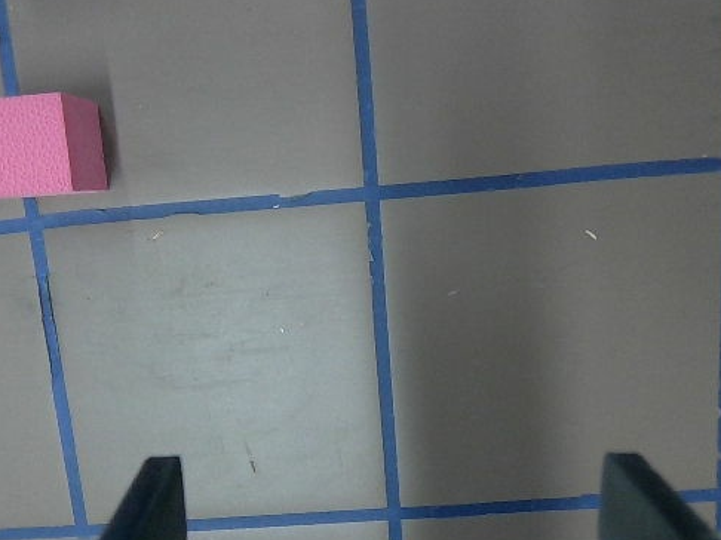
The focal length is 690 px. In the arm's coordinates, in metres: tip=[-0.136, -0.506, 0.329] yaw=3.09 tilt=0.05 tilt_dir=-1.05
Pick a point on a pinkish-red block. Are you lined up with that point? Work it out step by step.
Pinkish-red block: pixel (34, 144)
Spot straight below the gripper: (382, 274)
Gap right in the image ≈ -0.212 m
Gap up in the image ≈ 0.091 m
Image right, in the arm's axes = (cos(yaw), sin(yaw)) = (cos(3.09), sin(3.09)) = (-0.999, 0.052)
Image up, in the arm's axes = (-sin(yaw), cos(yaw)) = (-0.052, -0.999)
Move = gap right × image right + gap up × image up = -0.212 × (-0.999, 0.052) + 0.091 × (-0.052, -0.999) = (0.207, -0.102) m
New position = tip + move = (-0.136, -0.506) + (0.207, -0.102) = (0.071, -0.608) m
Length of the move = √(0.207² + (-0.102)²) = 0.231 m
Lined up (within 0.02 m)? 0.231 ≥ 0.02, so no
